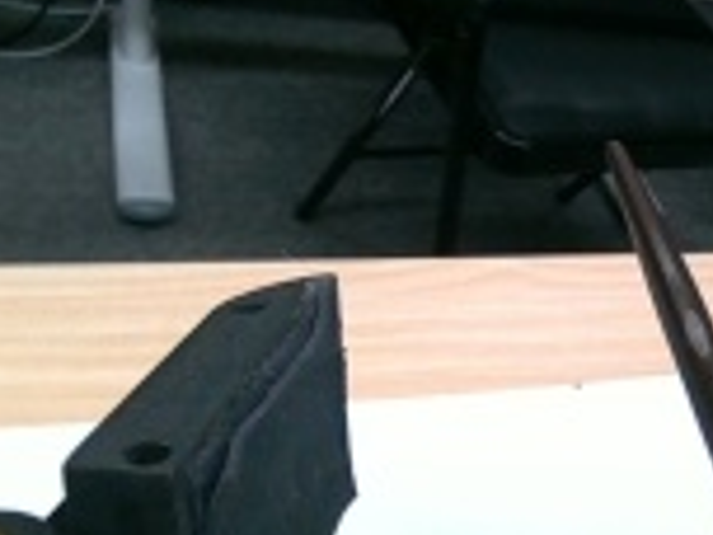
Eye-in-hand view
Less than 3.8 metres between the lens and the spot at pixel (508, 199)? Return a boolean.
true

Please identify which of the spot at pixel (574, 218) and the spot at pixel (438, 11) is nearest the camera.
the spot at pixel (438, 11)

Which has the larger distance to the camera, the spot at pixel (649, 410) or the spot at pixel (293, 100)?
the spot at pixel (293, 100)

Tell me how far into the scene the spot at pixel (53, 138) sits, measured from the camera. I need it in m. Roughly is fine.
Maybe 1.6 metres.

Please report the distance between the lens and the spot at pixel (138, 16). I need it in m. Roughly is fine.
Roughly 1.6 metres.

How far is the spot at pixel (138, 16) from the spot at pixel (438, 11), in m? Roughly is fine.
I'd say 0.7 metres.

How much distance lies between the spot at pixel (293, 100) and the spot at pixel (649, 410), point to point, in m? Roughly is fine.
Roughly 1.4 metres.

